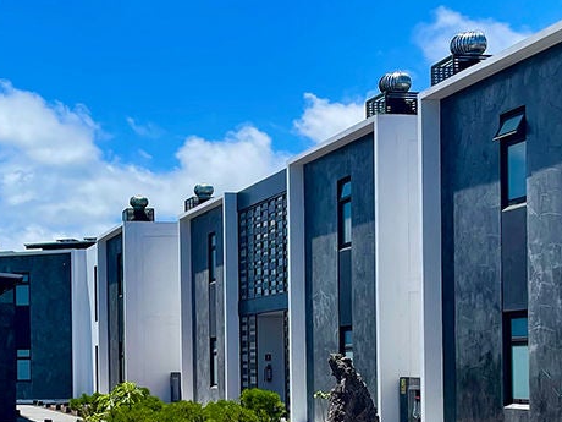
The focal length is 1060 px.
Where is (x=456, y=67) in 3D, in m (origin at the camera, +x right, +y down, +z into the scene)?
(3.07, -2.52, 19.13)

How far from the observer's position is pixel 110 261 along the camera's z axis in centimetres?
3800

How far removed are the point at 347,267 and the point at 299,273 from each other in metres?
2.28

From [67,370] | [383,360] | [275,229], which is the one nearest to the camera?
[383,360]

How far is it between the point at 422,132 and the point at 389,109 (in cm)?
286

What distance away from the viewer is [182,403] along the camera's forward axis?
50.8 ft

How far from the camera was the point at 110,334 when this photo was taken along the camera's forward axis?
37808mm

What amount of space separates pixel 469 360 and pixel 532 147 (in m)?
3.88

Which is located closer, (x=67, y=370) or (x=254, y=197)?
(x=254, y=197)

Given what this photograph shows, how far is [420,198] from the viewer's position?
18.9 metres

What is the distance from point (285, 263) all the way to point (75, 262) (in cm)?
1786

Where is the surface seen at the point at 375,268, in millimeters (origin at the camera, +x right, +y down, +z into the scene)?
(1797, 1102, 20493)

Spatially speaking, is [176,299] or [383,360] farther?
[176,299]

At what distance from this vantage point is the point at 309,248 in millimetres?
23987

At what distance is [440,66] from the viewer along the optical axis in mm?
19572

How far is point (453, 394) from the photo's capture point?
18.4m

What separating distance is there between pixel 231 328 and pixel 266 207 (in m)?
3.82

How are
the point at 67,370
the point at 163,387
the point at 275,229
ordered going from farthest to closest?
1. the point at 67,370
2. the point at 163,387
3. the point at 275,229

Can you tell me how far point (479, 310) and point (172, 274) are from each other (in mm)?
18770

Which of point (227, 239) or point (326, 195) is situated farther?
point (227, 239)

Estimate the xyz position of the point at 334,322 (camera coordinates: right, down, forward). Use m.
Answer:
(1.12, 2.36, 22.64)

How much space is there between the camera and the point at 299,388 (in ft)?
78.5

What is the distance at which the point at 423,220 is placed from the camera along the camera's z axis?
18.7 metres
